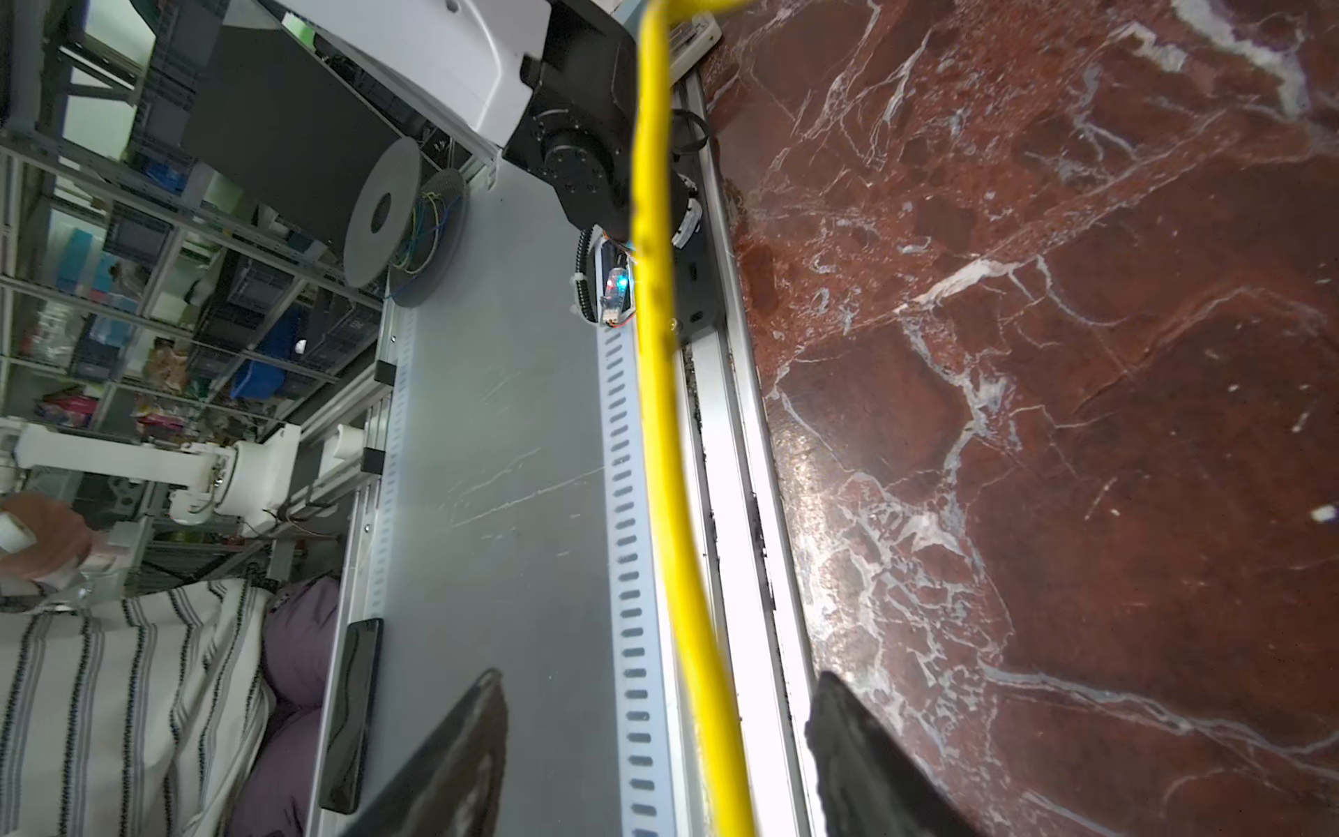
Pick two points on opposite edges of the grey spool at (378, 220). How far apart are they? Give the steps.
Physical size ≈ 19.6 cm
Opposite edges: (352, 286), (411, 140)
Size in pixels = √((411 − 352)² + (286 − 140)²) = 157 px
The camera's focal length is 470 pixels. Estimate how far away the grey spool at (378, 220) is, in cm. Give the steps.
Distance = focal length × physical size / size in pixels = 470 × 19.6 / 157 = 58.7 cm
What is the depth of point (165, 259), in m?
2.289
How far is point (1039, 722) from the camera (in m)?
0.181
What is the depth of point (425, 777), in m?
0.067
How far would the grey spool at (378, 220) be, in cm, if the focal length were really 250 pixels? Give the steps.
Distance = focal length × physical size / size in pixels = 250 × 19.6 / 157 = 31.2 cm
